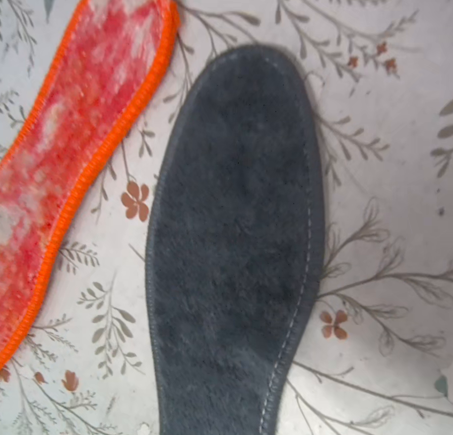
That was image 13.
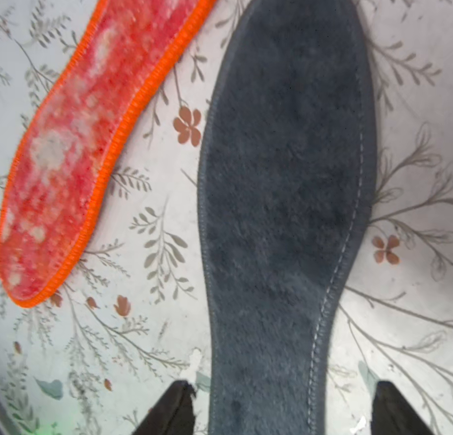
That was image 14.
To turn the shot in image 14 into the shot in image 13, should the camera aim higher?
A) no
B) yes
B)
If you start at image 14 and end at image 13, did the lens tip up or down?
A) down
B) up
B)
